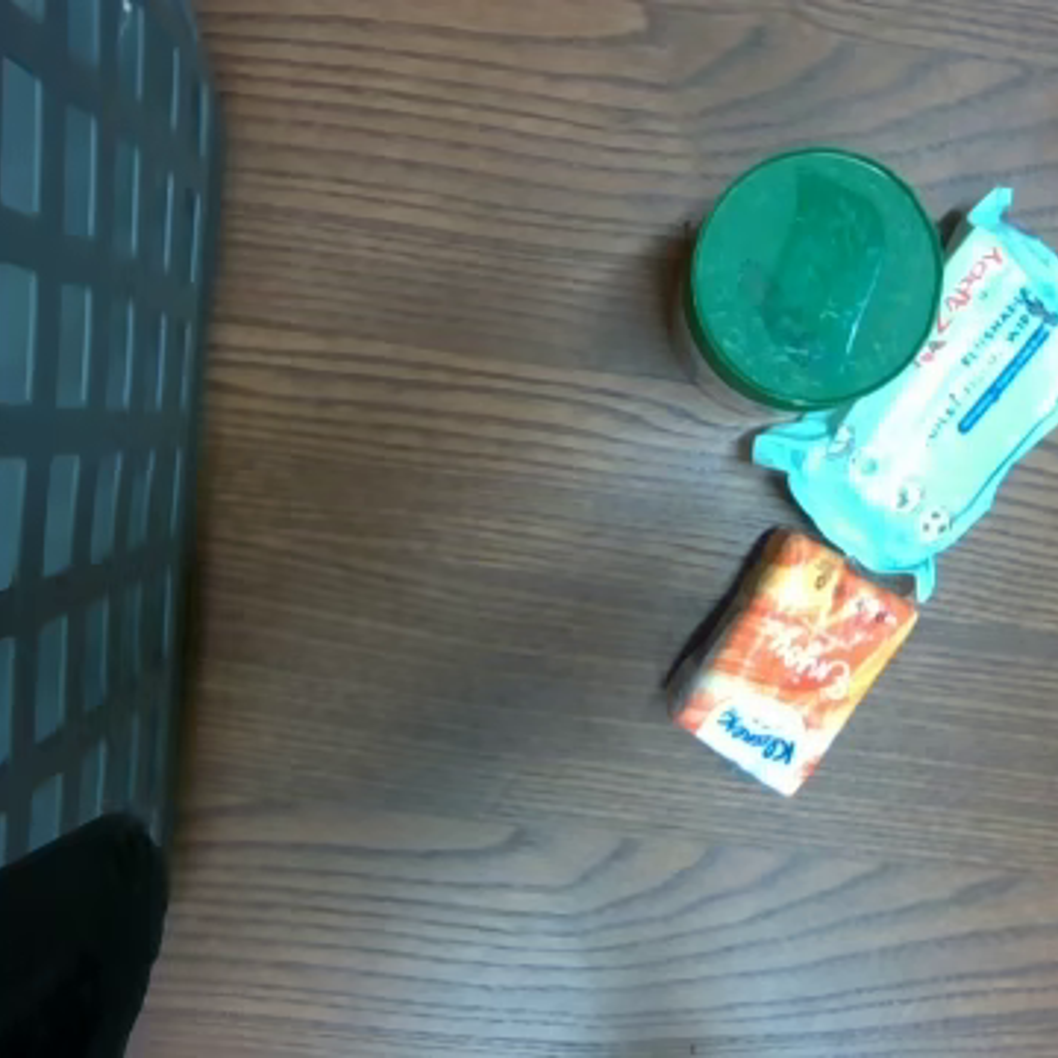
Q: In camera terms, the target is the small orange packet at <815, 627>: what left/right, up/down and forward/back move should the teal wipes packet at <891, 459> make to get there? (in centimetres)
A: left: 2.4, then down: 5.4, then forward: 0.3
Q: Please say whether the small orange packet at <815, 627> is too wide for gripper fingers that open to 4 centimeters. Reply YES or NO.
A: YES
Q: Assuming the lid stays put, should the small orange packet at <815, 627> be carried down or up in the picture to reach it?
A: up
